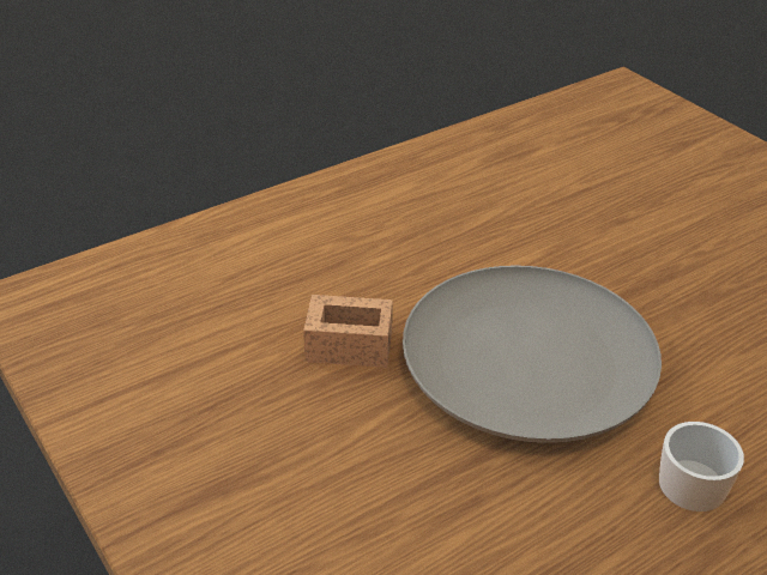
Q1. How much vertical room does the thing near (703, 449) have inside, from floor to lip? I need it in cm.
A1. 4.2

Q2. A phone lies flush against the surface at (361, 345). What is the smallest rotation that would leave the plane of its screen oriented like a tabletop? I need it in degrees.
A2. 90

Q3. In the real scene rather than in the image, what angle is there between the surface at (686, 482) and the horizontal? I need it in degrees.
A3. 87

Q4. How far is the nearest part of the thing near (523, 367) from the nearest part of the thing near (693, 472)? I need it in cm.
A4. 4.3

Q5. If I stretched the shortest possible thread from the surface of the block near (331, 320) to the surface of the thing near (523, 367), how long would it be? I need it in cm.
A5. 1.3

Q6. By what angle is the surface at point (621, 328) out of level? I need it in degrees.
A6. 22

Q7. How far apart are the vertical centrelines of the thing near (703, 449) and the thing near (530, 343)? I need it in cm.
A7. 20.0

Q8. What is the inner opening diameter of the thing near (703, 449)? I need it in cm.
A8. 5.8

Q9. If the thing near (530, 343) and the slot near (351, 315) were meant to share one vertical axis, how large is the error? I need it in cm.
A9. 17.8

